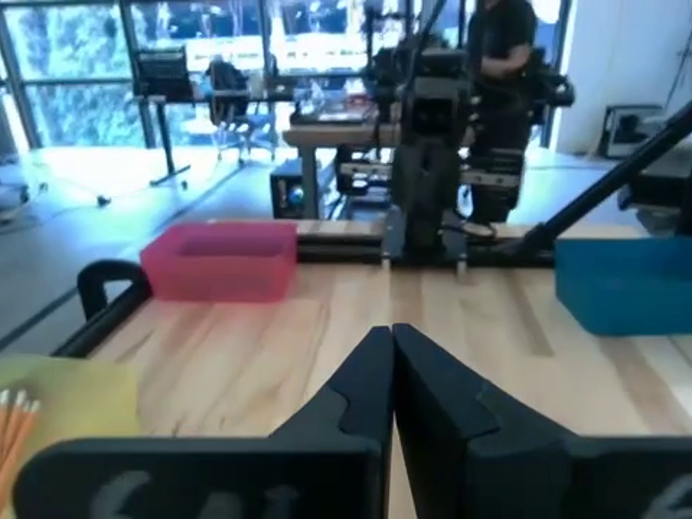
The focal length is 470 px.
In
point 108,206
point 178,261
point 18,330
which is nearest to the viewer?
point 178,261

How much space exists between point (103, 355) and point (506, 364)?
424 millimetres

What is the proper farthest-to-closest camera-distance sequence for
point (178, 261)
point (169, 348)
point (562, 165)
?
point (562, 165) → point (178, 261) → point (169, 348)

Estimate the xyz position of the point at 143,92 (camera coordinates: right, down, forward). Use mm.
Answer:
(-1621, -1332, 3724)

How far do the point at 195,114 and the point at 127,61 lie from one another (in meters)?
0.678

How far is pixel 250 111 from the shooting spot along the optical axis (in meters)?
3.869

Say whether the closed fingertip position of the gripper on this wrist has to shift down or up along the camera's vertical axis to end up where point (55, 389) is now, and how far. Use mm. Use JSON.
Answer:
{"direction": "down", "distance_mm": 90}

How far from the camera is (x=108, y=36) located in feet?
12.780

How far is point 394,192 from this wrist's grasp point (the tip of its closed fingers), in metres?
0.357

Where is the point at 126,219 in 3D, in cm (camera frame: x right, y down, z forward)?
(-159.6, -28.7, 337.6)

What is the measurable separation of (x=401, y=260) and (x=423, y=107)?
0.261 metres

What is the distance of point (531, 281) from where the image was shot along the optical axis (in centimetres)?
62.8

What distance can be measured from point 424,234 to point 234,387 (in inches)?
13.93

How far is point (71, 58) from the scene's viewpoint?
400.5 cm

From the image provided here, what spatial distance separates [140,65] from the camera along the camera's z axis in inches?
142.87

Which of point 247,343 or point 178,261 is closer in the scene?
point 247,343

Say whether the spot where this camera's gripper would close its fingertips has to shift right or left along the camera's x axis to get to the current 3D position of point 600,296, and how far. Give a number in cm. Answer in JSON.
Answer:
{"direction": "right", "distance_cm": 25.7}

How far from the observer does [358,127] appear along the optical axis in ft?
6.059

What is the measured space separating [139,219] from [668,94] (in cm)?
434.5

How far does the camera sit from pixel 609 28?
3.748 m

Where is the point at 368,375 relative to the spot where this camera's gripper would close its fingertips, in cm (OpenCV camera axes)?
(-0.6, -0.1, -3.3)

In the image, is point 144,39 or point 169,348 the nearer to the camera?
point 169,348

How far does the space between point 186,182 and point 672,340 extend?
408.9cm

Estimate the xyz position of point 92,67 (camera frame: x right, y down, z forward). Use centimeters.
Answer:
(-218.7, -166.3, 401.3)

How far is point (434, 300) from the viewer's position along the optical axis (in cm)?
58.9

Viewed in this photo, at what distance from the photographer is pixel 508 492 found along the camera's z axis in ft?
0.152

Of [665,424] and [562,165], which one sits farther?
[562,165]
